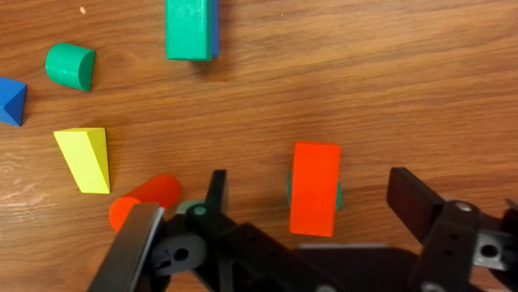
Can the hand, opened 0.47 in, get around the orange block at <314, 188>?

No

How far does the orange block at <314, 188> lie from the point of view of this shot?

Somewhere near 191 mm.

